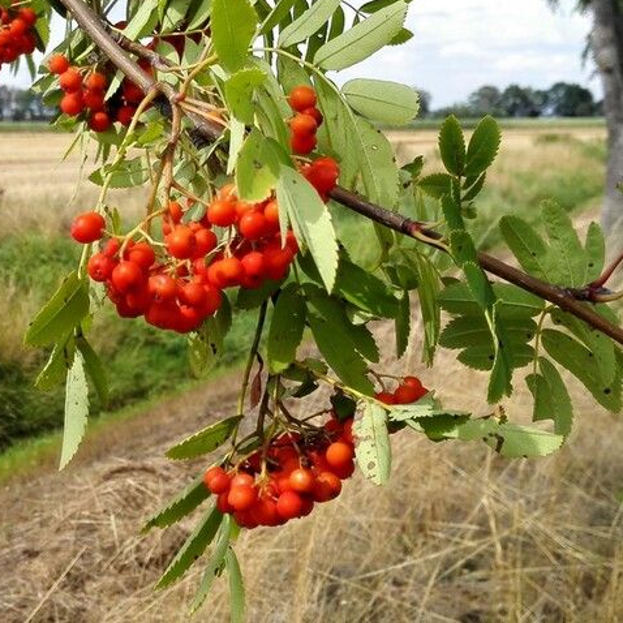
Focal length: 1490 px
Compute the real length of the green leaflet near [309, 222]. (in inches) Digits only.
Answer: 1.7
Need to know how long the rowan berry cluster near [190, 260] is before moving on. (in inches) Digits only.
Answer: 2.9
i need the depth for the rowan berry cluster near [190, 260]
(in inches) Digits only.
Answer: 21.4
